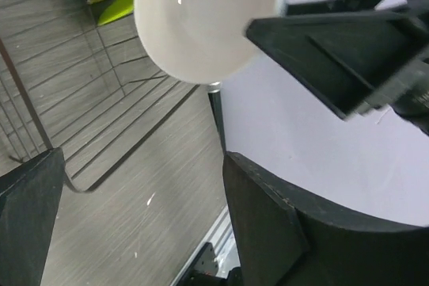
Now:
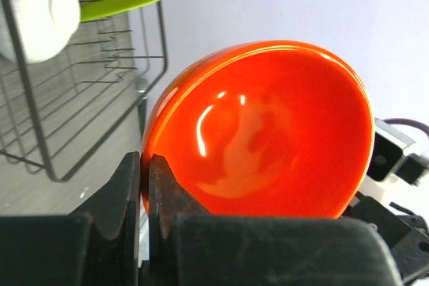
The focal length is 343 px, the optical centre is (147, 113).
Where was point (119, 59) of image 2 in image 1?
hidden
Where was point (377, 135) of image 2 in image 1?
out of view
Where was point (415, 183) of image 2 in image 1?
out of view
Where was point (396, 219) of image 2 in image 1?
out of view
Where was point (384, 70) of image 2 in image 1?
out of view
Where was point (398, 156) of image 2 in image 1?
out of view
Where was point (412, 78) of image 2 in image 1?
out of view
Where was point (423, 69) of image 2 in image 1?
out of view
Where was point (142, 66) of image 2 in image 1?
hidden
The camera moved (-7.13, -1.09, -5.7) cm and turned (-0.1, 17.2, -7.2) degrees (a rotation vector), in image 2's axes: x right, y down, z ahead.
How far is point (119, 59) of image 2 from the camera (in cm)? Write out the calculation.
Match in image 1: hidden, so can't triangulate
Depth: about 73.0 cm
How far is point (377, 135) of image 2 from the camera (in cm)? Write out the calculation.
Match in image 1: out of view, so can't triangulate
Depth: about 28.7 cm
